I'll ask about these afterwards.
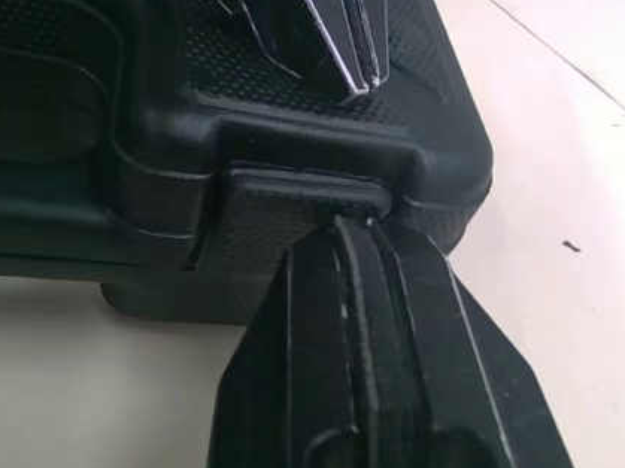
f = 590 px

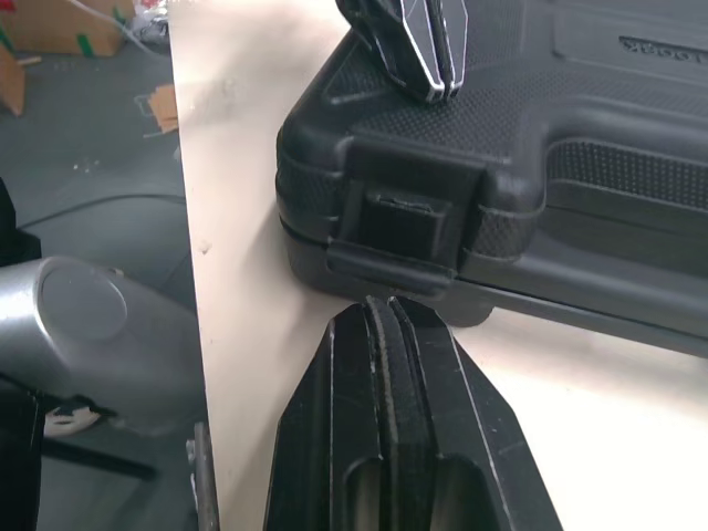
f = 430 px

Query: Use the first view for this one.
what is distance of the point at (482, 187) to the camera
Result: 10.4 centimetres
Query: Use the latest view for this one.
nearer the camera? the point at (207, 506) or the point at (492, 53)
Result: the point at (207, 506)
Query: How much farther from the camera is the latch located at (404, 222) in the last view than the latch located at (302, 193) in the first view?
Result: 2.3 centimetres
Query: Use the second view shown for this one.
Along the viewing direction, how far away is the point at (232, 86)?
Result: 22.9 centimetres
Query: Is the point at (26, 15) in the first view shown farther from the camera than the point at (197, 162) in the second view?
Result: no
